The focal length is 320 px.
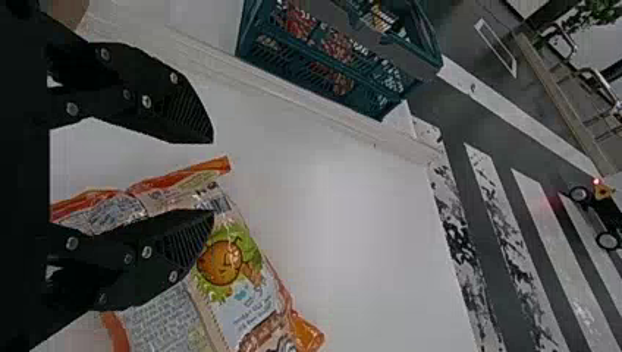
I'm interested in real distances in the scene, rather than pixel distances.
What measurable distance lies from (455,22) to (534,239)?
351.8cm

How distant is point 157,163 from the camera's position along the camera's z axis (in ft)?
1.123

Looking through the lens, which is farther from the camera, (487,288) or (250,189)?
(487,288)

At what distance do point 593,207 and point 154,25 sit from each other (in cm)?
473.3

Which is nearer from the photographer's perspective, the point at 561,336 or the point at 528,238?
the point at 561,336

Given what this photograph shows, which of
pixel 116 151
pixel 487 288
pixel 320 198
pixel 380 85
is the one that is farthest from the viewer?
pixel 487 288

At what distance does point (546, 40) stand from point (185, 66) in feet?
29.961

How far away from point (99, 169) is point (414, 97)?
2592 millimetres

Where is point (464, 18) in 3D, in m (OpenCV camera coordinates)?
(2.443, -2.580, 5.211)

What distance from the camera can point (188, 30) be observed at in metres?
0.465

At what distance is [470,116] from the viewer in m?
3.121

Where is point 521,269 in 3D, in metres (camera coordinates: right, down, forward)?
(1.447, 0.667, 2.225)

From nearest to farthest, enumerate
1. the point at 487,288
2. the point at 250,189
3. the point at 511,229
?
1. the point at 250,189
2. the point at 487,288
3. the point at 511,229

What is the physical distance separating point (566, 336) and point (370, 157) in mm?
2502

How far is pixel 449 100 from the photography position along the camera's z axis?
3022 mm

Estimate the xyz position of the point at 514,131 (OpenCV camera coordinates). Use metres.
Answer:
(2.326, -0.510, 3.715)

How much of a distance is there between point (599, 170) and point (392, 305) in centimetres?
676.4

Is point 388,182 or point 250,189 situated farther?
point 388,182

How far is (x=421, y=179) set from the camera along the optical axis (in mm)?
617

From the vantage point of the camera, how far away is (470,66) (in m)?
3.971

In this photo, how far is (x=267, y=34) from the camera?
0.455m

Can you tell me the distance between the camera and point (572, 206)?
356.3 cm

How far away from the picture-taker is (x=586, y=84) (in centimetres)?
758.5
